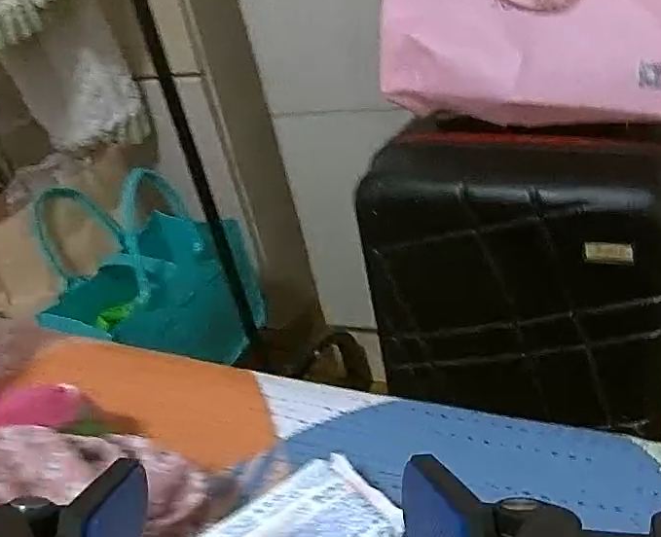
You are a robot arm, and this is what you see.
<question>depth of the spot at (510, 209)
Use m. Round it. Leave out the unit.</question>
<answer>0.68</answer>
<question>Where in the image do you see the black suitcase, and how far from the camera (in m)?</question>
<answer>(528, 269), 0.70 m</answer>
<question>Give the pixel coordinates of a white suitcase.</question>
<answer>Not in this picture</answer>
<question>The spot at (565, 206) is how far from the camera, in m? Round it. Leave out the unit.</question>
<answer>0.65</answer>
